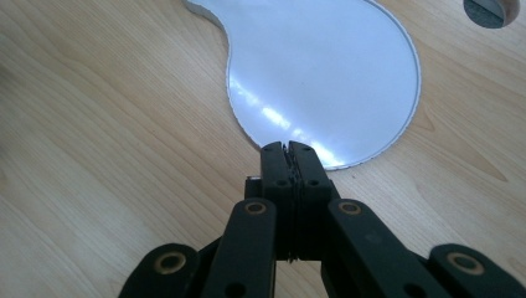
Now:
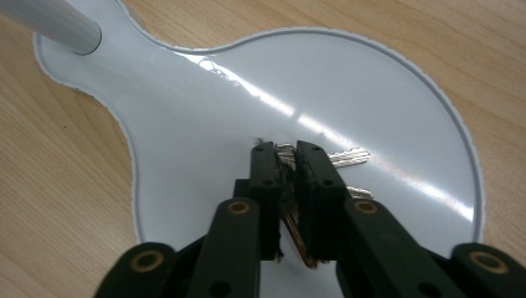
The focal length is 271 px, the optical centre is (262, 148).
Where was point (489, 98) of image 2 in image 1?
[428, 38]
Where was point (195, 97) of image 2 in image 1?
[268, 18]
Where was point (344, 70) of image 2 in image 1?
[352, 12]
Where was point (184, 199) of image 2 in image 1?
[257, 70]
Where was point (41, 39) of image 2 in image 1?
out of view
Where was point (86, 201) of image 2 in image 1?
[189, 74]
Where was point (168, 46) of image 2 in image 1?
out of view
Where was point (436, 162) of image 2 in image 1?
[397, 62]
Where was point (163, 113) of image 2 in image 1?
[249, 24]
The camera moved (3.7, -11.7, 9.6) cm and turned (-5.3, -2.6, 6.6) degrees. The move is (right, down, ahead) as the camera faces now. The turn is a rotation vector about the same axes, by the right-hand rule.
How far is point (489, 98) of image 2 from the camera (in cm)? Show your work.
Match in image 1: (428, 38)
Lens distortion: small
With the camera's turn undone = (428, 38) rotated by (5.3, 2.6, -6.6) degrees = (437, -17)
Parallax in y = -17 - 98 = -115 px
Pixels from centre = -17 - 148 = -165 px
Depth = (focal length * move down - pixels from centre * move ahead) / parallax = (271 * (-11.7) - (-165) * 9.6) / (-115) = (-3170.7 - (-1584)) / (-115) = -1586.7 / (-115) = 13.8 cm
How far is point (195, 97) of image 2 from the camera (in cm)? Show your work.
Match in image 1: (268, 18)
Lens distortion: small
With the camera's turn undone = (268, 18) rotated by (5.3, 2.6, -6.6) degrees = (264, -15)
Parallax in y = -15 - 97 = -112 px
Pixels from centre = -15 - 148 = -163 px
Depth = (focal length * move down - pixels from centre * move ahead) / parallax = (271 * (-11.7) - (-163) * 9.6) / (-112) = (-3170.7 - (-1564.8)) / (-112) = -1605.9 / (-112) = 14.3 cm
